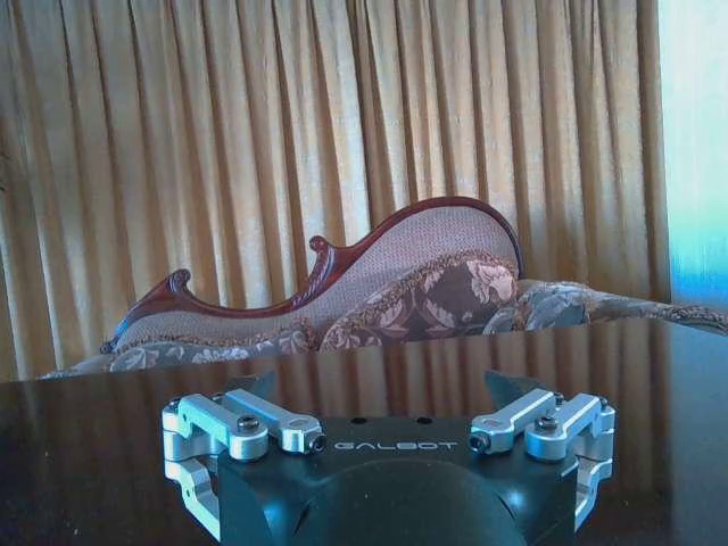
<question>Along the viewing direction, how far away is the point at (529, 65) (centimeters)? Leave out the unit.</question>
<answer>228.9</answer>
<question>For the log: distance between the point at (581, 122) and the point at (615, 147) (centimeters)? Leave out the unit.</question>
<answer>22.8</answer>
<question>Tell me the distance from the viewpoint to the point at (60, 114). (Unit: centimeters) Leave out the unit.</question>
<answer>220.3</answer>
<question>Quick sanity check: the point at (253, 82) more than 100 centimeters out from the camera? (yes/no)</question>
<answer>Yes</answer>
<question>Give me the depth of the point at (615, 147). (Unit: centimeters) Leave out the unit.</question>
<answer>234.2</answer>
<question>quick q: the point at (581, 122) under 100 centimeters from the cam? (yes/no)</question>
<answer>No</answer>
